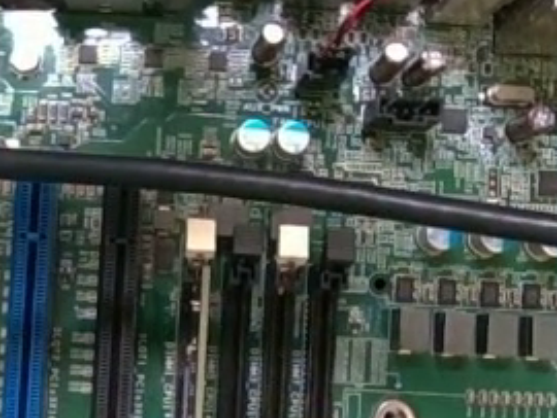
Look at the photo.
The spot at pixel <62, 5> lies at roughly 198 mm from the camera.
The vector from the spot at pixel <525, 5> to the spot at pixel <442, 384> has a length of 88 mm.
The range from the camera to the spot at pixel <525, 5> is 199 mm.
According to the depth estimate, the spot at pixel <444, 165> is 209 mm from the camera.
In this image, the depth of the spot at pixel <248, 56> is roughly 206 mm.
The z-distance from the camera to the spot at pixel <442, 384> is 201 mm.
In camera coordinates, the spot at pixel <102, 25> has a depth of 201 mm.
